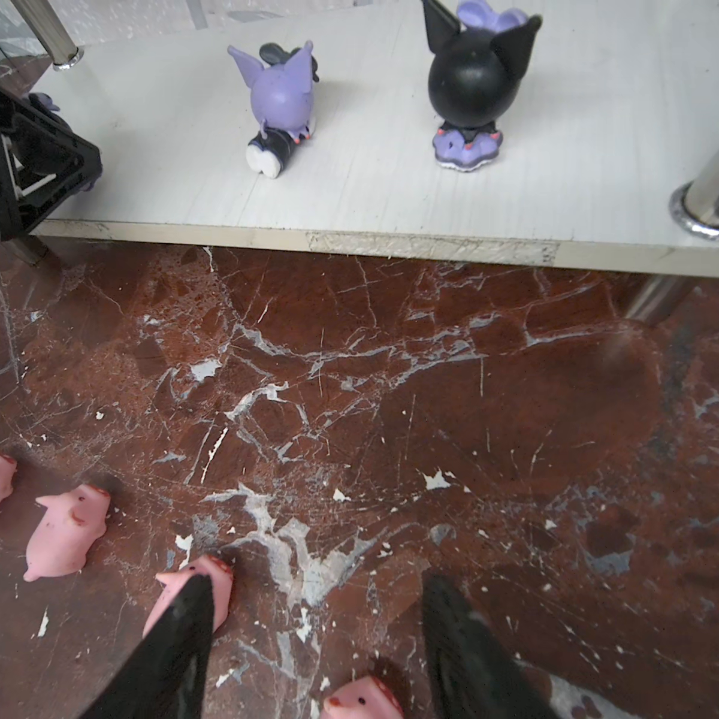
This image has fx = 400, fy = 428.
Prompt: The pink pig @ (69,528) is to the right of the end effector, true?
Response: no

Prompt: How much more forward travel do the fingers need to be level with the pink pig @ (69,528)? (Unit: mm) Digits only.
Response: 93

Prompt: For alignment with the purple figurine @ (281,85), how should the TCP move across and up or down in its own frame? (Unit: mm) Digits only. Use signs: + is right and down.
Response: [-19, -114]

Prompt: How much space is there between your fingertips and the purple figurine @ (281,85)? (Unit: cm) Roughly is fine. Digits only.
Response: 22

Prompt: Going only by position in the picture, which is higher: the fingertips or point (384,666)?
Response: the fingertips

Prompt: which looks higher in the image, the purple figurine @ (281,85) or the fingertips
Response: the purple figurine @ (281,85)

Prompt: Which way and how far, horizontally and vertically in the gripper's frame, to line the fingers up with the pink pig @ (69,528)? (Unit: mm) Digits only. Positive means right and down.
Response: [-131, 82]

